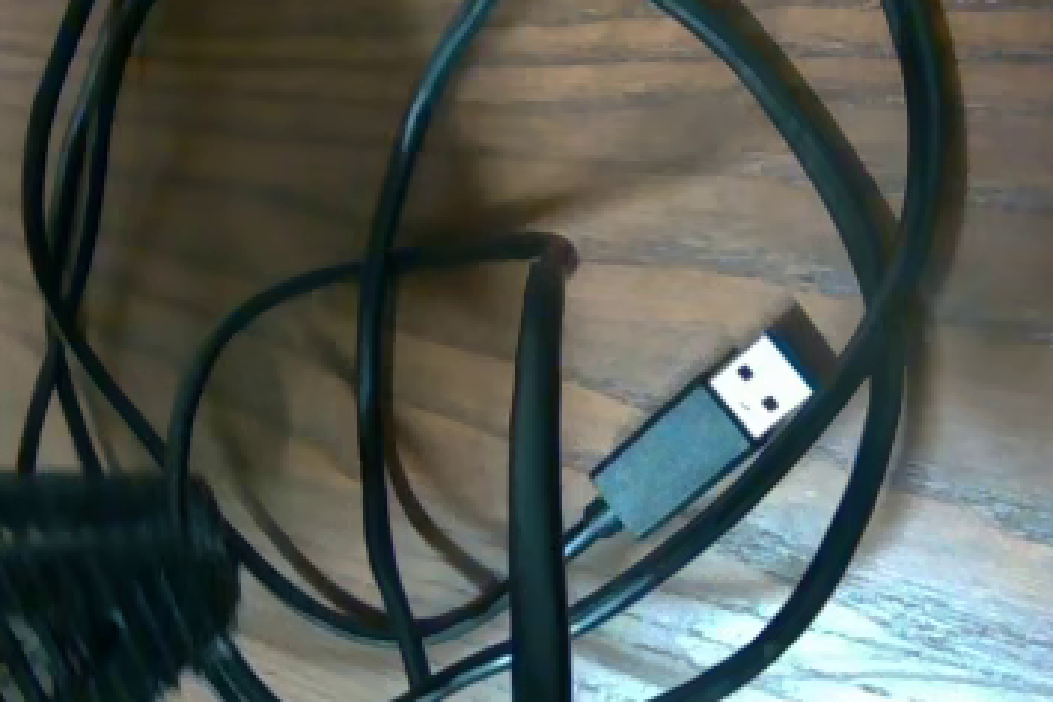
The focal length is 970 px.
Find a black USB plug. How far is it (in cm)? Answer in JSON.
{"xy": [721, 417], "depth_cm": 15.0}
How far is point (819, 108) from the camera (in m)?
0.139
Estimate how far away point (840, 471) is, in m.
0.147
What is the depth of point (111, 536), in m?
0.139
